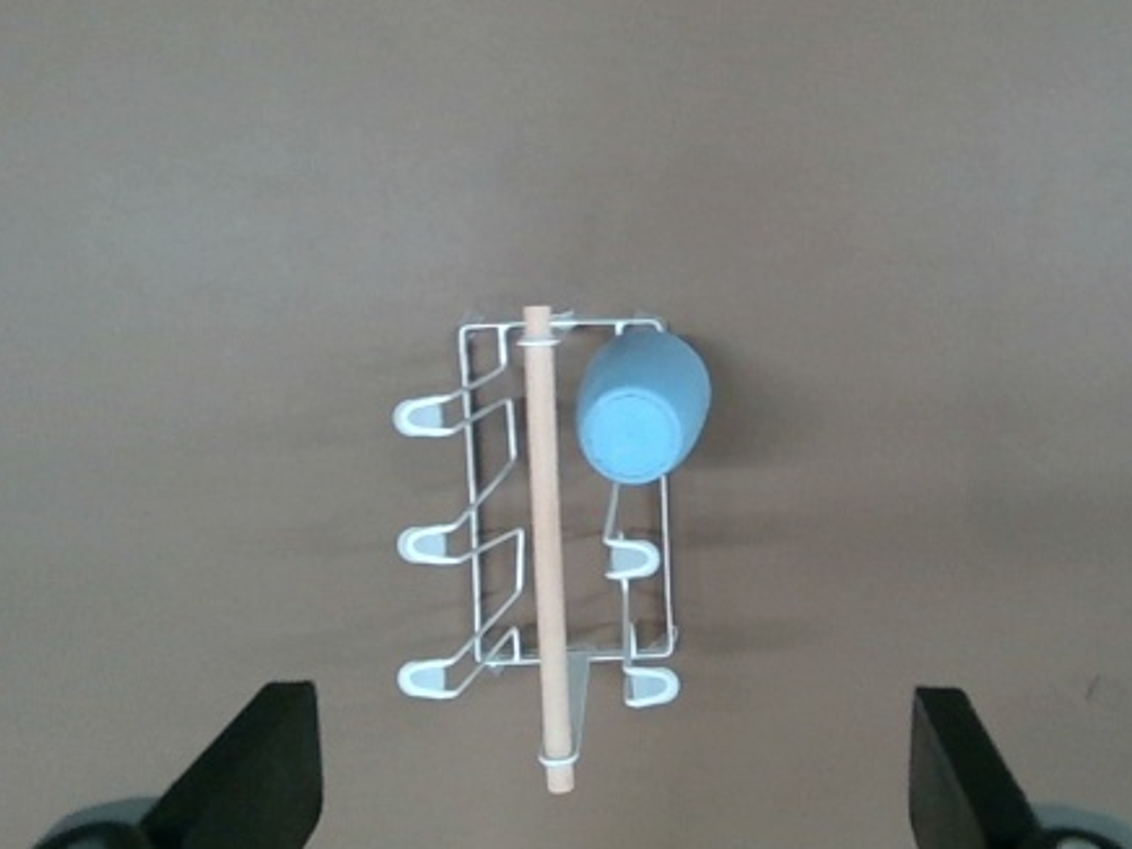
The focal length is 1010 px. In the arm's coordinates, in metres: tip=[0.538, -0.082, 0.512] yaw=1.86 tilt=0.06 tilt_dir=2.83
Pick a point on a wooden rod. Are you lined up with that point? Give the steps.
Wooden rod: at (541, 336)
Going straight down, the gripper lands at: (635, 464)
Gap right in the picture ≈ -0.045 m
Gap up in the picture ≈ 0.067 m
Picture right, in the arm's axes = (cos(yaw), sin(yaw)) = (cos(1.86), sin(1.86)) = (-0.285, 0.958)
Picture up, in the arm's axes = (-sin(yaw), cos(yaw)) = (-0.958, -0.285)
Move = gap right × picture right + gap up × picture up = -0.045 × (-0.285, 0.958) + 0.067 × (-0.958, -0.285) = (-0.051, -0.062) m
Goal = tip + move = (0.538, -0.082) + (-0.051, -0.062) = (0.487, -0.144) m
Length of the move = √((-0.051)² + (-0.062)²) = 0.080 m
Lined up (within 0.02 m)? 0.080 ≥ 0.02, so no
